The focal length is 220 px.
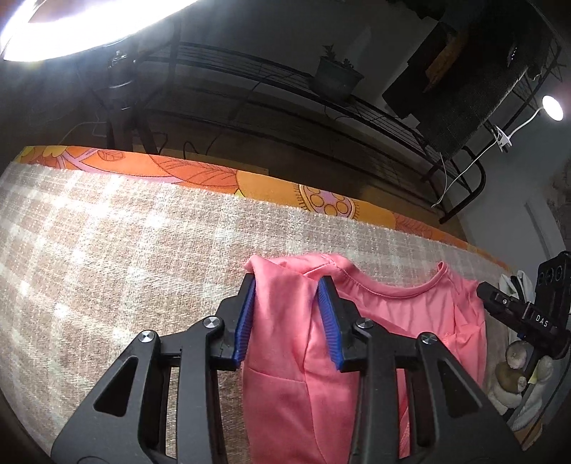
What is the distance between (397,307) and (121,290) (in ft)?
0.62

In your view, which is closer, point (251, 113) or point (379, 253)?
point (379, 253)

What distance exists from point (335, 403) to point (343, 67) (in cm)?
72.7

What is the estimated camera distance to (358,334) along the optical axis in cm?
7.2

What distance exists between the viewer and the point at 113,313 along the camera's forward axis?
0.08 meters

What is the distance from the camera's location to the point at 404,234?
0.20 m

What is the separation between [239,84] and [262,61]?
283 mm

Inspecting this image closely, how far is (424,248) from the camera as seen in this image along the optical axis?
0.20 m

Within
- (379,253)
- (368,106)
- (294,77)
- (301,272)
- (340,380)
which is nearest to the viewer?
(340,380)

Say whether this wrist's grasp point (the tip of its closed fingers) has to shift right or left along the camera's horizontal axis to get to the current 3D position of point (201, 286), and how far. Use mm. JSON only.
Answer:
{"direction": "left", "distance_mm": 47}

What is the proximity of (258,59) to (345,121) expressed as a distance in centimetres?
57.9

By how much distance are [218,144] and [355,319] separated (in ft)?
2.12

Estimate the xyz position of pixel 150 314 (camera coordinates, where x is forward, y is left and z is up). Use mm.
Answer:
(92, 72, -47)

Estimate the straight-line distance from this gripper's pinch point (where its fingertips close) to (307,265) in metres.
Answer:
0.02

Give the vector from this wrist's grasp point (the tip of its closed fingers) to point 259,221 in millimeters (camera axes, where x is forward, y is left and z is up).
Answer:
(18, 18, 38)

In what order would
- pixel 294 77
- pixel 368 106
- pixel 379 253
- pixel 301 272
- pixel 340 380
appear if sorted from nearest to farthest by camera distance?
pixel 340 380
pixel 301 272
pixel 379 253
pixel 294 77
pixel 368 106

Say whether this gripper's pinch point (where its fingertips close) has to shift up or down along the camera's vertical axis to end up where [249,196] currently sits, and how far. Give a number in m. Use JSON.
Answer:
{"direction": "up", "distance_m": 0.056}

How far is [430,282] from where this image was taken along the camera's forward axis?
0.559 ft

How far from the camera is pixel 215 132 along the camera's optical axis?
634mm

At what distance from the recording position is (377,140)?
108.5cm

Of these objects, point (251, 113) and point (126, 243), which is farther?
point (251, 113)

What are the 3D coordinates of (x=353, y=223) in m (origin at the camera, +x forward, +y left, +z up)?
(0.181, -0.057, 0.002)

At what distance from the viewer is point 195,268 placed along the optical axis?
116mm

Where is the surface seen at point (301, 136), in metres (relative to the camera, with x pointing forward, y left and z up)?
(0.797, -0.059, 0.341)

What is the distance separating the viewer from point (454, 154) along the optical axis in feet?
1.64

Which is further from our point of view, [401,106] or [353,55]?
[353,55]

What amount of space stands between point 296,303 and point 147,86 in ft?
3.21
